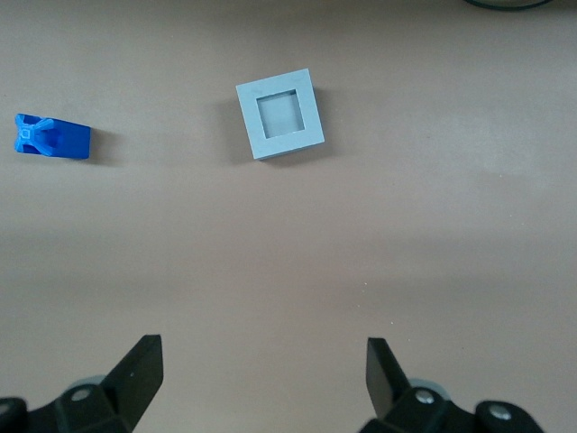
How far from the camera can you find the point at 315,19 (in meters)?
0.487

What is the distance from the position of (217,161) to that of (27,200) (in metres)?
0.281

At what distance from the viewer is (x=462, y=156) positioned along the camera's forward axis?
1.709 ft

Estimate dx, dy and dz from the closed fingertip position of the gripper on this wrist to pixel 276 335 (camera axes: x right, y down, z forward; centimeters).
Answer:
(-1.6, 13.1, 38.6)

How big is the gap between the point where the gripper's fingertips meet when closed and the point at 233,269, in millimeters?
379

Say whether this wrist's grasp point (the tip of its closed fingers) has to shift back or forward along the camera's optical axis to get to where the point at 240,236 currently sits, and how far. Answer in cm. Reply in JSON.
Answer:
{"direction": "forward", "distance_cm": 36.4}

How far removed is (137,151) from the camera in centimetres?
49.7

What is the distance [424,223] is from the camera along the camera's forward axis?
0.530 meters

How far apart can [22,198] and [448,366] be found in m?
0.703

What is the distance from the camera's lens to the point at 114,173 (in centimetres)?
49.9

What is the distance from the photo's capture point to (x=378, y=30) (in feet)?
1.617

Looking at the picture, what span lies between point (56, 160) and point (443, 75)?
0.573 metres

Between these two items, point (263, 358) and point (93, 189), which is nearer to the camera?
point (93, 189)

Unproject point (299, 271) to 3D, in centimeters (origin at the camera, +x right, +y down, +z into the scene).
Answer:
(1.1, 8.2, 53.0)

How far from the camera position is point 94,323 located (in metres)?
0.524

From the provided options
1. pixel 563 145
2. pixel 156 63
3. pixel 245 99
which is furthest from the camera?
pixel 563 145

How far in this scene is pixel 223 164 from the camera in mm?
505

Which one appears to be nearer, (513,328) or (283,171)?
(283,171)

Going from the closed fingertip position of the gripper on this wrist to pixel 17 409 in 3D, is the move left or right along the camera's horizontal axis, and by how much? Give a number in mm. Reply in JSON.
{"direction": "left", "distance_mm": 66}

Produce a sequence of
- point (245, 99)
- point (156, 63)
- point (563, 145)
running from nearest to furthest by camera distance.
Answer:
point (245, 99) < point (156, 63) < point (563, 145)

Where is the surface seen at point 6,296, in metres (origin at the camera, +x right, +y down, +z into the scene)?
(-0.426, 0.118, 0.513)

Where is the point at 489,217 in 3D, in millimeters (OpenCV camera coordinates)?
(304, 1, 535)

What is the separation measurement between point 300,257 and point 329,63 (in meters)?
0.286

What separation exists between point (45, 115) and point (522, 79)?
2.276ft

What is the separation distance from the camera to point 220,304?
53.1 centimetres

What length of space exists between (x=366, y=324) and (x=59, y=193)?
49.9 cm

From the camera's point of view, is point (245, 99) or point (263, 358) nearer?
point (245, 99)
